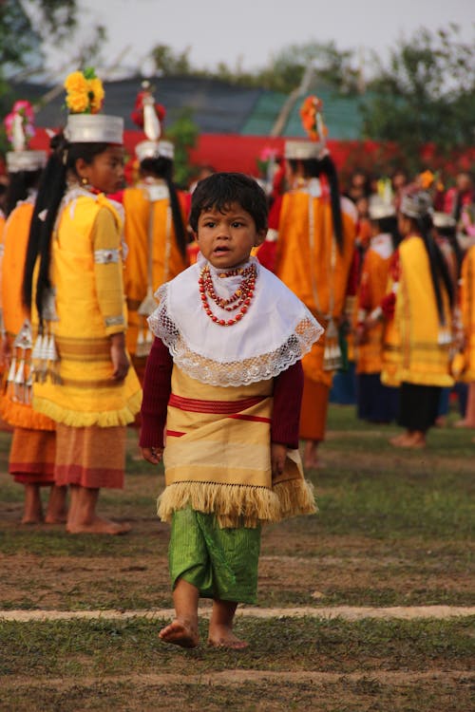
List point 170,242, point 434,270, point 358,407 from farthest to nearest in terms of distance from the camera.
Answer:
point 358,407 → point 434,270 → point 170,242

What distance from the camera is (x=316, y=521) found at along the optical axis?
14336 millimetres

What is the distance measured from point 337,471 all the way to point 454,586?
24.8ft

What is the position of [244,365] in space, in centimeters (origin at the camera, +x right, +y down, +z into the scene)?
(2, 3, 860)

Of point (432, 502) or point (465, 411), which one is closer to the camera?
point (432, 502)

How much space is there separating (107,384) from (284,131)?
129 feet

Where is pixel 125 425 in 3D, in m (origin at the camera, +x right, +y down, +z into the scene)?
(-0.54, 0.34, 13.26)

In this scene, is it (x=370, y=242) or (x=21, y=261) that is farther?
(x=370, y=242)

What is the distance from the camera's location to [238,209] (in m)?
8.55

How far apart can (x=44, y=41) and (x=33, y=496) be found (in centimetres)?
5000

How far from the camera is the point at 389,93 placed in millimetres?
56219

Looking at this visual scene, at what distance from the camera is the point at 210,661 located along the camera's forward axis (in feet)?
27.1

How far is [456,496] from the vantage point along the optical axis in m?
16.3

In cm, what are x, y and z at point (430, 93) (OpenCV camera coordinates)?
(386, -524, 5500)

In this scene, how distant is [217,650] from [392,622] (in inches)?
46.2

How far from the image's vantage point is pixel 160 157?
61.7ft

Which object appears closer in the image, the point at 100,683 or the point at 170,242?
the point at 100,683

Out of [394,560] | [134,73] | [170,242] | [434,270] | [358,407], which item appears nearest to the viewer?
[394,560]

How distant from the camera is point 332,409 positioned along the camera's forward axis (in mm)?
30406

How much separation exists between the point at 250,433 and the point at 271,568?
3.09 m

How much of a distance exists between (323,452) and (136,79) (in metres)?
34.0

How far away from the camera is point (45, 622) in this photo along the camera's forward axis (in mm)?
9172

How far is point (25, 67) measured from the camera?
186ft
